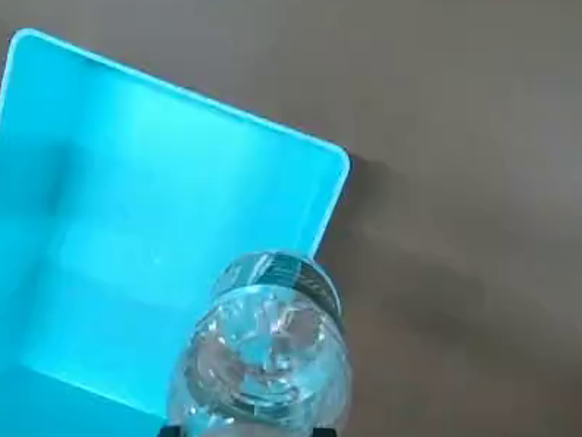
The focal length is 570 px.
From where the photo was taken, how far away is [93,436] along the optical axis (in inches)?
18.97

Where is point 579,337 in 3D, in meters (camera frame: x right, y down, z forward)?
(0.260, 0.107, 0.508)

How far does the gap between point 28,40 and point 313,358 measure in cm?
32.7

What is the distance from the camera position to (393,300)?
0.510 m

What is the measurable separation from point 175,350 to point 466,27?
1.228ft

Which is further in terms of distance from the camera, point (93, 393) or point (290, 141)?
point (93, 393)

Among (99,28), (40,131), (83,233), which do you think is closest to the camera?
(40,131)

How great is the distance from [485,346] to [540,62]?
0.804 ft

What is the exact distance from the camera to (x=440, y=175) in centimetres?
48.6

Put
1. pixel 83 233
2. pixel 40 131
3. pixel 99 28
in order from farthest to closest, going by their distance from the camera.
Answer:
pixel 83 233, pixel 99 28, pixel 40 131

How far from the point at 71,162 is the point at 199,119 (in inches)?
4.69

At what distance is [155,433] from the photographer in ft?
1.692

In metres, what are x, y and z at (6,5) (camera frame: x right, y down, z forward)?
(-0.233, -0.174, 0.478)

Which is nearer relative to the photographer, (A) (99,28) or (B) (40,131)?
(B) (40,131)

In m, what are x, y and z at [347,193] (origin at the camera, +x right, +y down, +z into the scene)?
(0.048, -0.021, 0.493)

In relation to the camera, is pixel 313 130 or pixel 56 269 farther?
pixel 56 269

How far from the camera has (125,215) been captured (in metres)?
0.505

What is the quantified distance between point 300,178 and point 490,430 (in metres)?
0.300

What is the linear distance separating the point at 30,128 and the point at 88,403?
258mm

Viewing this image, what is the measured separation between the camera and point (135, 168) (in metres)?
0.497

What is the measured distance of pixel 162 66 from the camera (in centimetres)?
48.1

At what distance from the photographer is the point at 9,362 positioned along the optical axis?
52.3 cm

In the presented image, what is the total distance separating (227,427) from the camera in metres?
0.129
